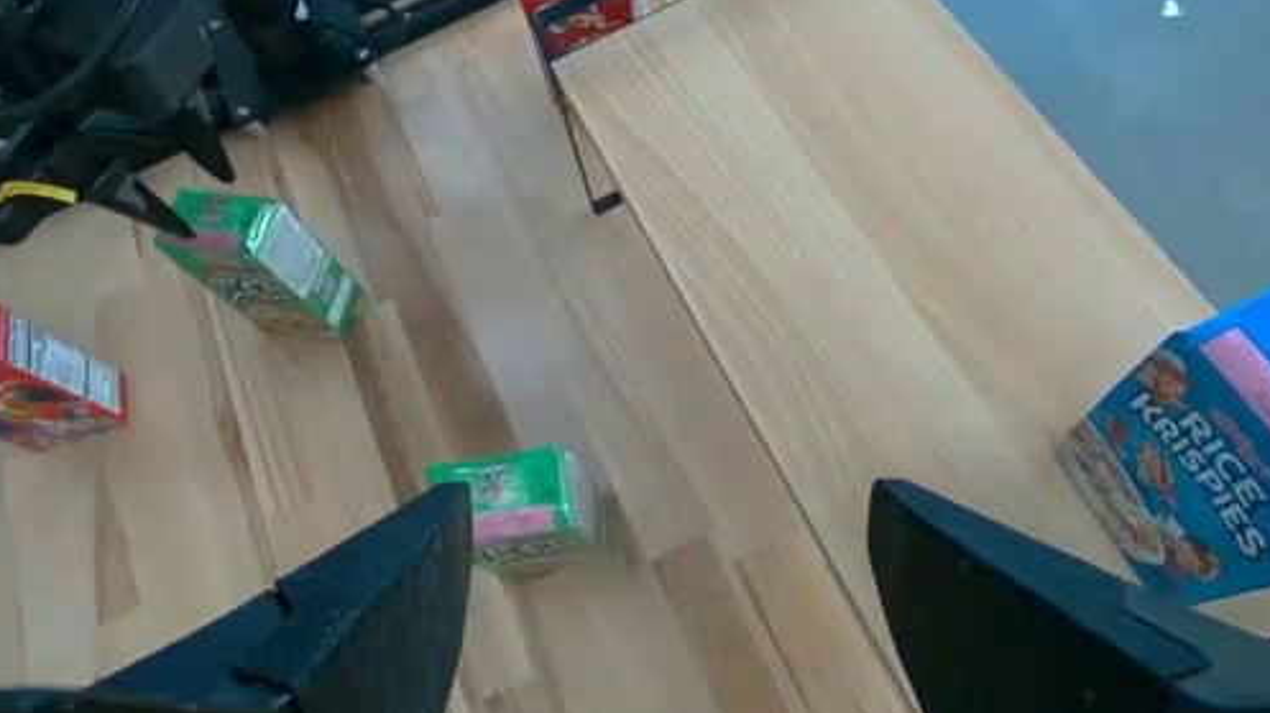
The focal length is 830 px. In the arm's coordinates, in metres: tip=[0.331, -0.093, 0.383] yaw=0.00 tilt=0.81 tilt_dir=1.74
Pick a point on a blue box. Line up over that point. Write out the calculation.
Blue box: at (1235, 451)
Where the gripper would land: (746, 700)
Gap right in the picture: about 0.144 m
Gap up in the picture: about 0.047 m
Picture right, in the arm's axes = (cos(yaw), sin(yaw)) = (cos(0.00), sin(0.00)) = (1.000, 0.000)
Picture up, in the arm's axes = (-sin(yaw), cos(yaw)) = (0.000, 1.000)
Move = gap right * picture right + gap up * picture up = 0.144 * (1.000, 0.000) + 0.047 * (0.000, 1.000) = (0.144, 0.047) m
Goal = tip + move = (0.331, -0.093) + (0.144, 0.047) = (0.475, -0.046) m
Length of the move = sqrt(0.144^2 + 0.047^2) = 0.151 m
Already lined up (within 0.02 m)? 0.151 >= 0.02, so no
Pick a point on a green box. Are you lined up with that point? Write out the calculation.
Green box: at (254, 254)
Where the gripper would land: (746, 700)
Gap right in the picture: about -0.265 m
Gap up in the picture: about 0.239 m
Picture right, in the arm's axes = (cos(yaw), sin(yaw)) = (cos(0.00), sin(0.00)) = (1.000, 0.000)
Picture up, in the arm's axes = (-sin(yaw), cos(yaw)) = (0.000, 1.000)
Move = gap right * picture right + gap up * picture up = -0.265 * (1.000, 0.000) + 0.239 * (0.000, 1.000) = (-0.265, 0.239) m
Goal = tip + move = (0.331, -0.093) + (-0.265, 0.239) = (0.066, 0.146) m
Length of the move = sqrt((-0.265)^2 + 0.239^2) = 0.357 m
Lined up (within 0.02 m)? 0.357 >= 0.02, so no
